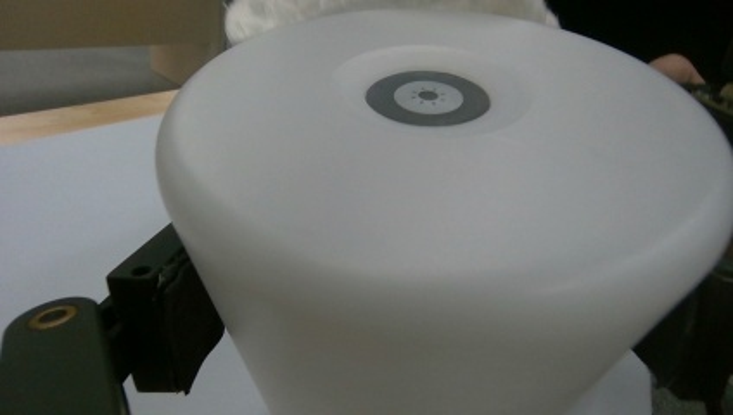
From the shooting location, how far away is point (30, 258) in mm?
228

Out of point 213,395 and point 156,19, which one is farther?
point 156,19

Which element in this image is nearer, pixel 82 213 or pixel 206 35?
pixel 82 213

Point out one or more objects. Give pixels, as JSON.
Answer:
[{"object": "cup", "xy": [433, 215]}]

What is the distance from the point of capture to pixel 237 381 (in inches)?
7.86

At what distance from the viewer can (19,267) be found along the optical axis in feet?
0.730

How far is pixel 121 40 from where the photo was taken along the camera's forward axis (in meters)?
1.457

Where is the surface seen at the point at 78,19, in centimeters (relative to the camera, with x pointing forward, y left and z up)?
(131.8, 101.8, 66.5)

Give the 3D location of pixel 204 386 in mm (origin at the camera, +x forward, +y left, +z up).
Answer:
(193, 84, -93)

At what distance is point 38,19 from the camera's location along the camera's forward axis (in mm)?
1235

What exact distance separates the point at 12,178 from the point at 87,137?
0.249 feet

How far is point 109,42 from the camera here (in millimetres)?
1431

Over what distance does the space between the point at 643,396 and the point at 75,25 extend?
1792mm

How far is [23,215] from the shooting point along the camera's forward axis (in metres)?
0.253

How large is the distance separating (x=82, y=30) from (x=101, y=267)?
61.11 inches

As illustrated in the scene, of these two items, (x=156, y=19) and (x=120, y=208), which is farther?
(x=156, y=19)

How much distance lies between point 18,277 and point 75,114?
24.9 cm

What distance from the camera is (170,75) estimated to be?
7.136 feet
